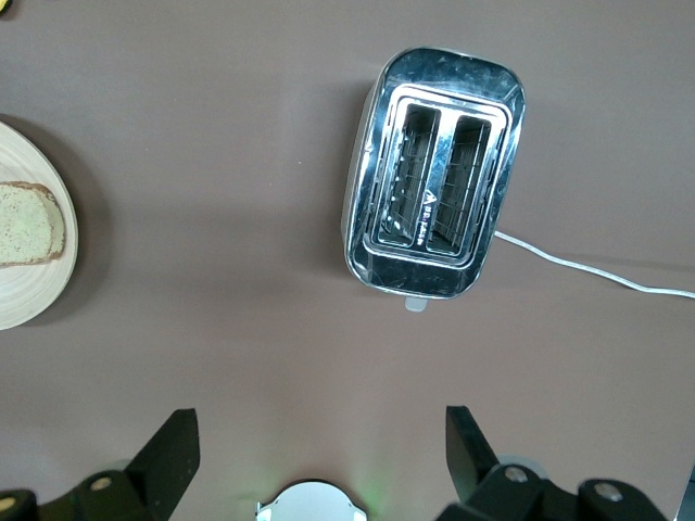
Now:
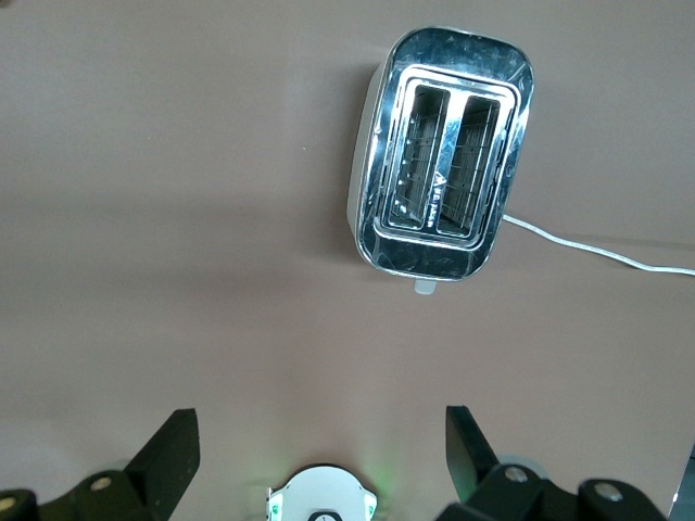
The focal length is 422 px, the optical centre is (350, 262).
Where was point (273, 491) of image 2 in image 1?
[261, 505]
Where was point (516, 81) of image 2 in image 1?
[507, 102]
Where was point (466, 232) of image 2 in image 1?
[456, 251]
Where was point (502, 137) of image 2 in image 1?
[493, 156]
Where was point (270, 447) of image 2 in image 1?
[260, 461]
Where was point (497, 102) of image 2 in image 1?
[489, 122]
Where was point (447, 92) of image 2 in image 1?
[439, 111]
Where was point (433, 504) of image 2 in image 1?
[424, 520]
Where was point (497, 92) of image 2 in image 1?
[489, 112]
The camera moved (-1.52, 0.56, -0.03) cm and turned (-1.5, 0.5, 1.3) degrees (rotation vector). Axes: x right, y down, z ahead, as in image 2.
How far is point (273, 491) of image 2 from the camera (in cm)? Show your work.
Same point in image 1: (261, 505)
Lens distortion: small
With the camera's turn undone = (261, 505) rotated by (1.5, -0.5, -1.3) degrees = (264, 493)
Parallax in x = 264 - 273 = -9 px, too small to triangulate
Depth ≈ 73.5 cm
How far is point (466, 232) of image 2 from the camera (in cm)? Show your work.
Same point in image 1: (456, 251)
Lens distortion: small
With the camera's turn undone = (456, 251) rotated by (1.5, -0.5, -1.3) degrees = (452, 238)
Parallax in x = 452 - 466 = -14 px
Pixels from centre = 452 - 350 = 102 px
Depth = (focal length · move right - pixels from centre · move ahead) / parallax = (422 · (-1.52) - 102 · (-0.03)) / (-14) = (-641.44 - (-3.06)) / (-14) = -638.38 / (-14) = 45.6 cm
